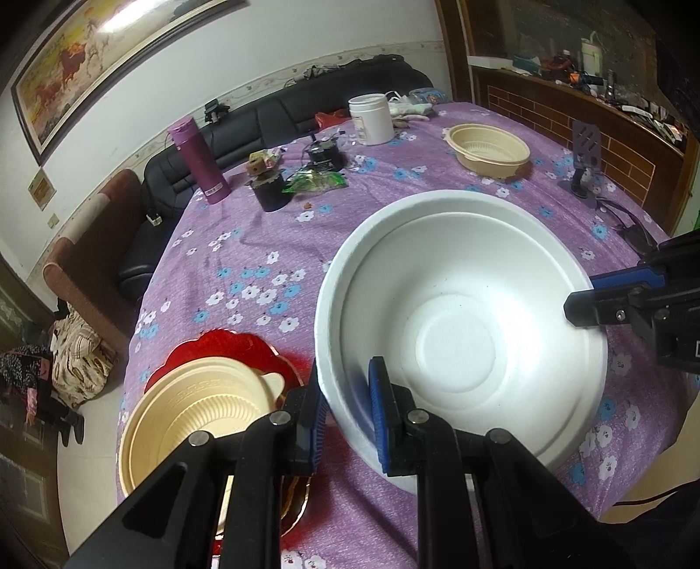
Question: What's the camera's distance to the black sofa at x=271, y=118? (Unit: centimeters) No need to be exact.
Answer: Approximately 122 centimetres.

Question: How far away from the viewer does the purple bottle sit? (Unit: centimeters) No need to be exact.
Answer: Approximately 48 centimetres.

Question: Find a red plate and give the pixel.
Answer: x=245, y=350

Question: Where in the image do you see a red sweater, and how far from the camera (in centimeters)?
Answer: I'd need a view that shows the red sweater, and this one doesn't.

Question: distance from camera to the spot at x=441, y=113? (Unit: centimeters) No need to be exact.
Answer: Approximately 57 centimetres.

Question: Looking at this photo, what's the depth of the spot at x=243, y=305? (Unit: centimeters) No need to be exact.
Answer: Approximately 32 centimetres.

